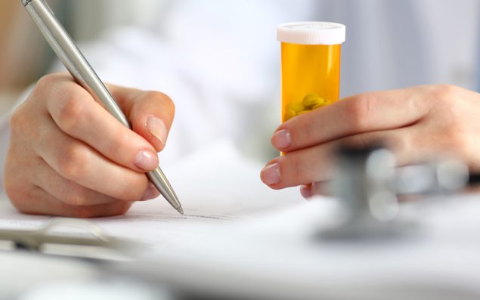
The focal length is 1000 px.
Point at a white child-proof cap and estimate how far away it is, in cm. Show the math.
Position in the image: (311, 32)
Edge pixels: (277, 32), (345, 33)
Apparent size = sqrt((345 - 277)^2 + (33 - 32)^2) = 68 px
Real size: about 3.3 cm
Depth = focal length * real size / apparent size = 1000 * 3.3 / 68 = 48.5 cm
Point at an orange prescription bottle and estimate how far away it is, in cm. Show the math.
Position in the image: (309, 65)
Edge pixels: (302, 112), (316, 22)
Apparent size = sqrt((316 - 302)^2 + (112 - 22)^2) = 91 px
Real size: about 4.6 cm
Depth = focal length * real size / apparent size = 1000 * 4.6 / 91 = 50.5 cm
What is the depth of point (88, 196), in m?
0.50
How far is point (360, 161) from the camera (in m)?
0.33
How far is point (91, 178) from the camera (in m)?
0.48
